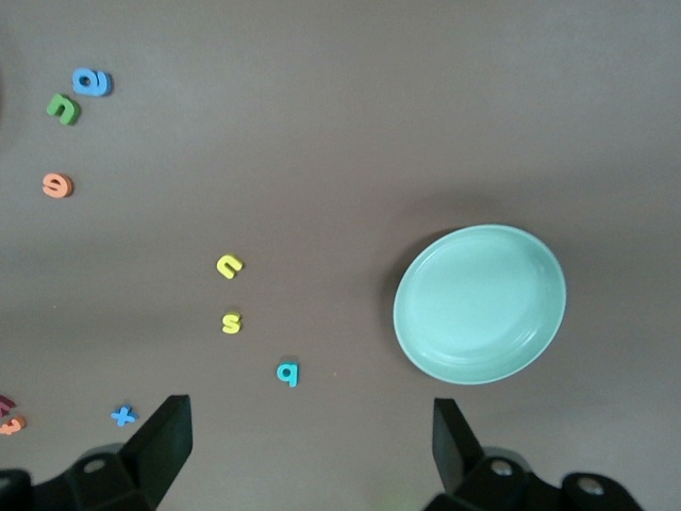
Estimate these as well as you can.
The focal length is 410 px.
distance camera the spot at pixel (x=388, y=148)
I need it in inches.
17.2 inches
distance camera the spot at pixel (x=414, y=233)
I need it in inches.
18.3 inches
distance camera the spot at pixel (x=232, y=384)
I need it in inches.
20.6 inches
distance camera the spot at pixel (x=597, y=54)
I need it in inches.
16.2 inches
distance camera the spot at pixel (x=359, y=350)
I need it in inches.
20.1 inches
